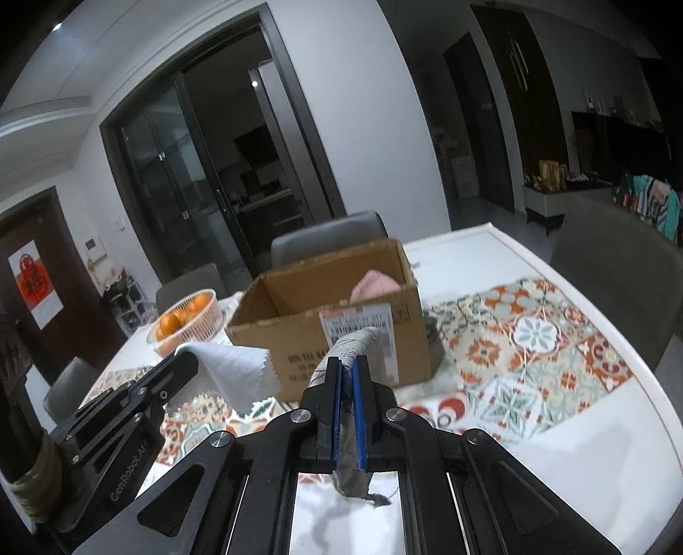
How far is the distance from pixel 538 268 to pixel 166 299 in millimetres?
1197

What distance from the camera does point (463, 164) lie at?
2.947 meters

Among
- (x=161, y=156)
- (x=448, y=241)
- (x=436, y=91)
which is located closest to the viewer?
(x=448, y=241)

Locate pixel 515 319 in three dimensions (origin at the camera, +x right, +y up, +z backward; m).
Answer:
(0.272, -0.041, -0.357)

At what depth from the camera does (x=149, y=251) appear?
65.13 inches

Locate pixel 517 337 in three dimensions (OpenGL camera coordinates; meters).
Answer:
(0.254, -0.065, -0.327)

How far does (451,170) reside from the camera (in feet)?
9.993

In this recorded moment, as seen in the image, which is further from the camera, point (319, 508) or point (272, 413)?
point (272, 413)

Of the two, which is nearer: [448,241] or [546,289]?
[546,289]

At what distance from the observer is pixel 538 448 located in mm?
189

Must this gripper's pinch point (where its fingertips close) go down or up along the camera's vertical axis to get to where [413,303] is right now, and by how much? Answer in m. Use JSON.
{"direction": "up", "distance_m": 0.027}

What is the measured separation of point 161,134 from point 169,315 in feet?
5.220

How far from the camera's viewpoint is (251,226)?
3479mm

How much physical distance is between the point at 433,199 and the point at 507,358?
4.302ft

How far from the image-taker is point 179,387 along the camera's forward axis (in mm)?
139

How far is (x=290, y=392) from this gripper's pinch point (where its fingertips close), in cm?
26.0

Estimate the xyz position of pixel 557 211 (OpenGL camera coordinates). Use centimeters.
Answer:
(185.1, 72.3, -166.3)

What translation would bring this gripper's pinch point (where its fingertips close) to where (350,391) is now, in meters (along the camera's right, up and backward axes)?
(0.001, -0.007, 0.017)

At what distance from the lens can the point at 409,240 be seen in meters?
1.556

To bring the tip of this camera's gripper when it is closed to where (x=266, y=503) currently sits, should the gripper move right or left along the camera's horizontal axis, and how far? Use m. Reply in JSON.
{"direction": "left", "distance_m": 0.020}

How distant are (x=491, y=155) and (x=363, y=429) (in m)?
3.373

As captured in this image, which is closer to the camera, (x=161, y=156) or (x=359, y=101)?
(x=359, y=101)

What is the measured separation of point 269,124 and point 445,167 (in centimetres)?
250.9

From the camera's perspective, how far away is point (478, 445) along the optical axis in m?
0.064

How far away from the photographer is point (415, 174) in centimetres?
134.4

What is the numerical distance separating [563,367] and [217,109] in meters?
4.218

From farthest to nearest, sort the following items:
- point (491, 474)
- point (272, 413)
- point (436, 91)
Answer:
point (436, 91), point (272, 413), point (491, 474)
